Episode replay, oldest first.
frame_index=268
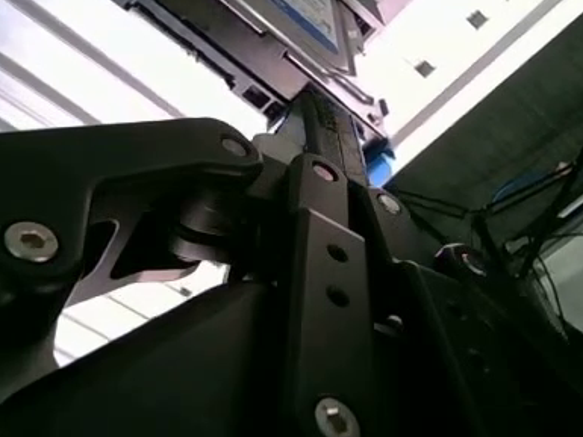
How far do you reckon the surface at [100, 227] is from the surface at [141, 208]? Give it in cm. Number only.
0.7
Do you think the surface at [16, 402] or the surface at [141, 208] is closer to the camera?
surface at [16, 402]
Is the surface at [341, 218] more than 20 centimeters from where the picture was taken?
No.
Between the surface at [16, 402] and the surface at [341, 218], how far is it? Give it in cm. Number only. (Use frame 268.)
6.4
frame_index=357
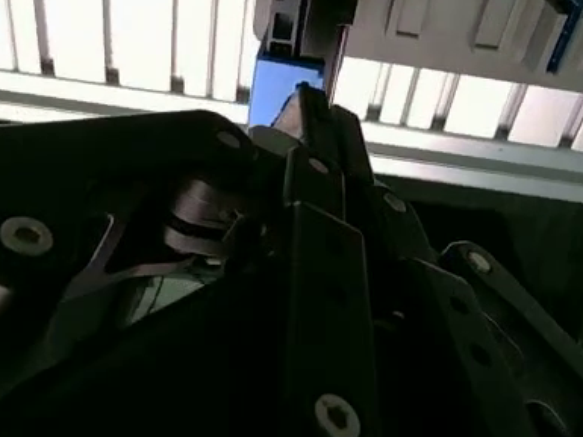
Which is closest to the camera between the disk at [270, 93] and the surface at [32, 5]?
disk at [270, 93]
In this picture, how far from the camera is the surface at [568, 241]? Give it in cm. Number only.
142.7
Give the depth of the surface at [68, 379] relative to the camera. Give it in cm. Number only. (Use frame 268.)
6.5
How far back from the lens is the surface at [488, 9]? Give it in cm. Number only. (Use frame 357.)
29.9
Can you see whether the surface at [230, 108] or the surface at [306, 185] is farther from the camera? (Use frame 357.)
surface at [230, 108]
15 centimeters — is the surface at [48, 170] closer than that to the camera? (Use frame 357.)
Yes.
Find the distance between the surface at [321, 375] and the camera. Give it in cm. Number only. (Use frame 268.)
7.3
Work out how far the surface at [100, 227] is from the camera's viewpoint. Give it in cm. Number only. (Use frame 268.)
9.5
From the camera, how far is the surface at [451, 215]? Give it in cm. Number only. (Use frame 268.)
136.7
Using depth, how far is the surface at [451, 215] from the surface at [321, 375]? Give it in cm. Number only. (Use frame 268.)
134.3
